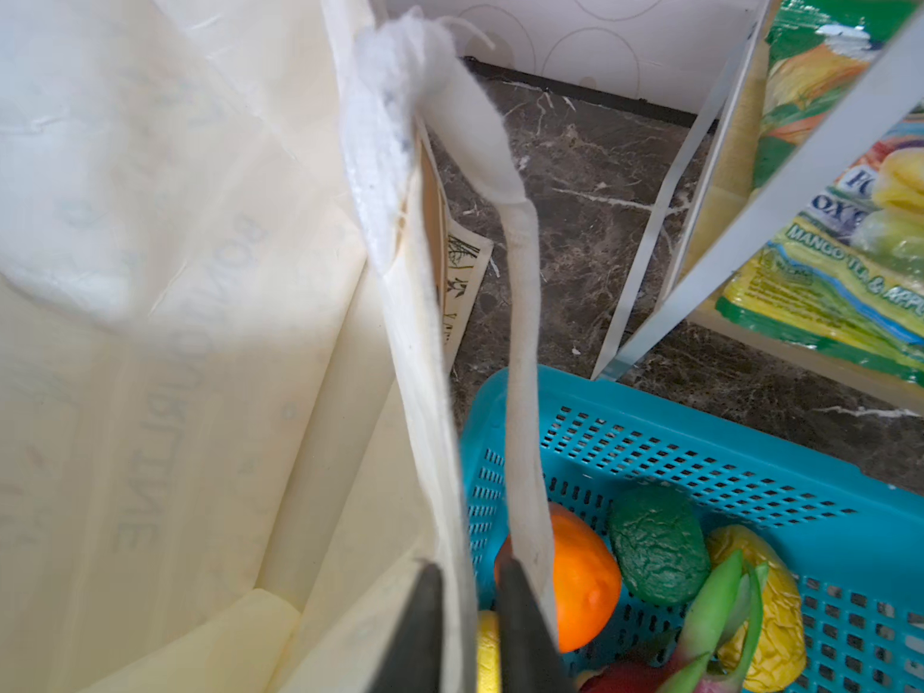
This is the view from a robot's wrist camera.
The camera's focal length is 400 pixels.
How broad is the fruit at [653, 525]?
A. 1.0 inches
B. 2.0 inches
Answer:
B
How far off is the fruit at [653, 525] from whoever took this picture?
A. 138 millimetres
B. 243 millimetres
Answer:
B
